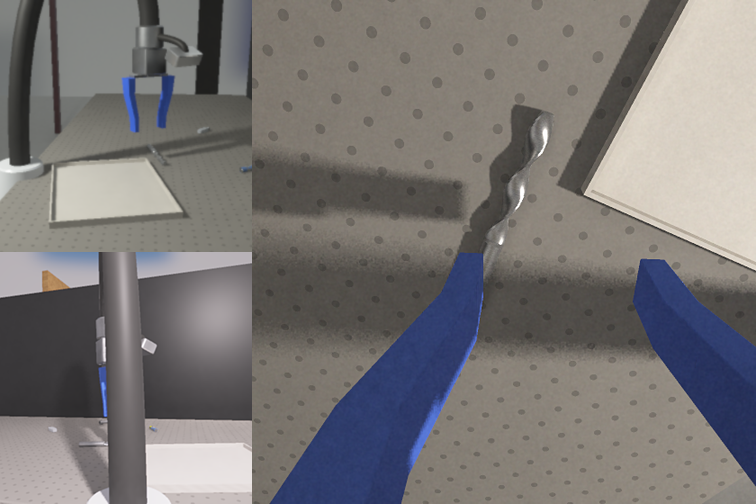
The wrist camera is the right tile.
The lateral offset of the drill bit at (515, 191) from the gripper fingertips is 0.7 inches to the left.
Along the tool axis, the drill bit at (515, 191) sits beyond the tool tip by 2.3 inches.
